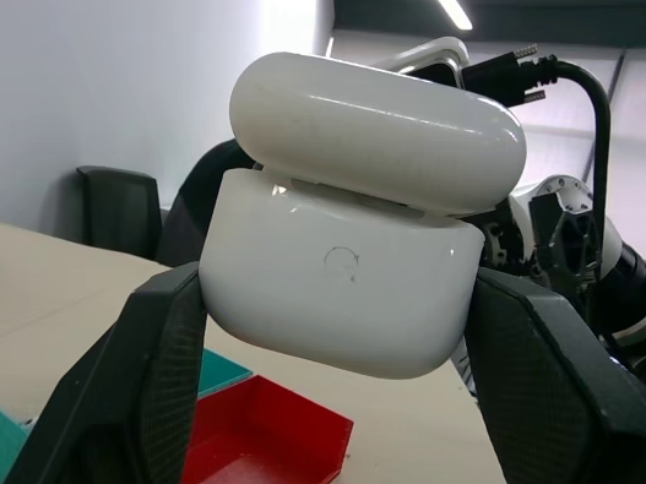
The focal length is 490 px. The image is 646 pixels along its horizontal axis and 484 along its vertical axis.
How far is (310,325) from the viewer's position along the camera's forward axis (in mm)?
85

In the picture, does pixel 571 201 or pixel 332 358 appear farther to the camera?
pixel 571 201

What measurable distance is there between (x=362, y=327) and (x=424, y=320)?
0.011 metres

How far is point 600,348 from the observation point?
0.220 feet

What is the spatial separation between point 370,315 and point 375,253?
0.011m

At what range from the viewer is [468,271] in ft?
0.289

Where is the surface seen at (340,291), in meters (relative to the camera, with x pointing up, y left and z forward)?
(-0.009, -0.003, 0.085)

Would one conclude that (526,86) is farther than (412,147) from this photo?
Yes

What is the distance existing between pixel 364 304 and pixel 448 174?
0.026m

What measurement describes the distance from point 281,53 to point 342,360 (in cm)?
5.5

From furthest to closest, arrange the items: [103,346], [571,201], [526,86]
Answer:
[571,201], [526,86], [103,346]

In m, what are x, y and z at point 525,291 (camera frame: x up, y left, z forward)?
(-0.008, -0.034, 0.082)

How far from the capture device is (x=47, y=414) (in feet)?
0.198

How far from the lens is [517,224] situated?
0.768 feet

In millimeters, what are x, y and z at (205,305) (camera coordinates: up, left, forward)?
(-12, 23, 92)

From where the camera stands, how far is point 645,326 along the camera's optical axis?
297 millimetres

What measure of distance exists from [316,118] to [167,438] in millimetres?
54

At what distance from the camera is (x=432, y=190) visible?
8.2 cm

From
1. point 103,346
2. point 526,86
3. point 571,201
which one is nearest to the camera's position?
point 103,346

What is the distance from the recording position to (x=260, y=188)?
0.289 ft

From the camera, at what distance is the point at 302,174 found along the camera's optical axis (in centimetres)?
8.6

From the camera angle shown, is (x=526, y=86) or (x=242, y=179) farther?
(x=526, y=86)

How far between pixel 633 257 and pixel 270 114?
0.287m
